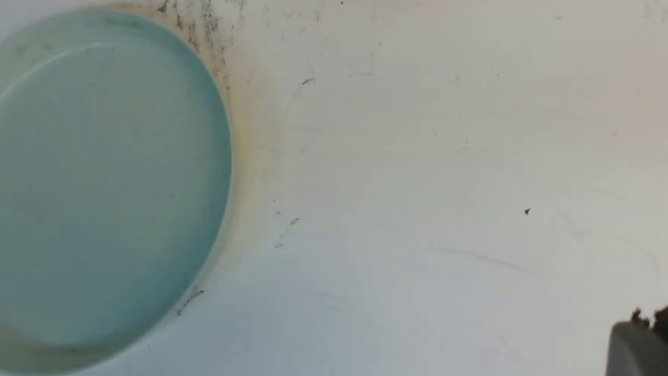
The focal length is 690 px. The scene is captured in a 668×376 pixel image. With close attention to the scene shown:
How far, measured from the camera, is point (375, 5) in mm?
340

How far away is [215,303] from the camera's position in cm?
32.8

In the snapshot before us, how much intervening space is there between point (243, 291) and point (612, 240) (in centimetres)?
16.5

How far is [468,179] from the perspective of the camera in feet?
0.99

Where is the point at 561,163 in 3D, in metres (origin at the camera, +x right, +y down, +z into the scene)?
(0.097, -0.011, 0.291)

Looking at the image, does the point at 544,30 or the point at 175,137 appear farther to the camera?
the point at 175,137

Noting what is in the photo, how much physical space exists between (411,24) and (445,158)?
0.07 meters

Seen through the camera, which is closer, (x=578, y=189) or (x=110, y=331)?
(x=578, y=189)

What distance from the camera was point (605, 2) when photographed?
0.30 meters

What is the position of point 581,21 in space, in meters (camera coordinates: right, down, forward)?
(0.110, -0.074, 0.304)

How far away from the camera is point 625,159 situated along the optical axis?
0.927 feet

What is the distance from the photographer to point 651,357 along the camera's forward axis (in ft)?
0.30

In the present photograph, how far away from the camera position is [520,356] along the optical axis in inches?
10.88

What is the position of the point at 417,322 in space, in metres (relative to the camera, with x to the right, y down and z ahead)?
(0.036, 0.058, 0.294)

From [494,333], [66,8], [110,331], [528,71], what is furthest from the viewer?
[66,8]

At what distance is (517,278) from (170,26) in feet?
0.74

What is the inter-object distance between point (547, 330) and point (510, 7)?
147mm

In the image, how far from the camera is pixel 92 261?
0.35m

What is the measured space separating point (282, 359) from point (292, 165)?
90 millimetres

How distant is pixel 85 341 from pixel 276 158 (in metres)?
0.13

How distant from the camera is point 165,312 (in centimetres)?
32.2

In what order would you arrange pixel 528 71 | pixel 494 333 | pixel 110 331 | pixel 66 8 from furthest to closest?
pixel 66 8, pixel 110 331, pixel 528 71, pixel 494 333
